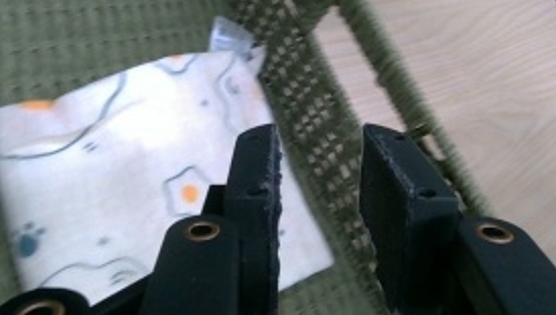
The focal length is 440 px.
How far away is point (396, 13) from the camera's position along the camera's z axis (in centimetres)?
42.9

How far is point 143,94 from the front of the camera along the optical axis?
0.250 metres

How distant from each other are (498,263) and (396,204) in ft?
0.065

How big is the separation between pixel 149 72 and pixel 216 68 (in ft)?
0.131

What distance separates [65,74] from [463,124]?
12.83 inches

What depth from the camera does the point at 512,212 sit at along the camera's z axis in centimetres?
37.4

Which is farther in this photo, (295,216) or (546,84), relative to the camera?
(546,84)

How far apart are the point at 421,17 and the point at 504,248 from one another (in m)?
0.421

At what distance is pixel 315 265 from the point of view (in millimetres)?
262

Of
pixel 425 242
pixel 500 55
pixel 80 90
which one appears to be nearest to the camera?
pixel 425 242

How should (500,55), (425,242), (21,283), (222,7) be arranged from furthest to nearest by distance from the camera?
(500,55), (222,7), (21,283), (425,242)

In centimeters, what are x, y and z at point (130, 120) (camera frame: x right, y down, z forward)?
(-8.2, -2.0, 24.4)

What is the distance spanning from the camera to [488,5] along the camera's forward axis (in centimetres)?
50.6

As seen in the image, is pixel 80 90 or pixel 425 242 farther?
pixel 80 90

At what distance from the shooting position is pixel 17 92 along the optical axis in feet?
0.811

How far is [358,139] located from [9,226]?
0.182 meters

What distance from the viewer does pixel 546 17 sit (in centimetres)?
55.3

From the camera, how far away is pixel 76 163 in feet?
0.745

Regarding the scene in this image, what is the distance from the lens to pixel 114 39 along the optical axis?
0.285 metres

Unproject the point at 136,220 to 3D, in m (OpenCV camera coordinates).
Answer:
(-0.073, 0.032, 0.230)

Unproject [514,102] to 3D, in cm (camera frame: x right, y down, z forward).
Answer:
(24.1, -5.6, 44.3)

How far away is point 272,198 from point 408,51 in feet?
1.212

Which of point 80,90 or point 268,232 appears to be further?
point 80,90
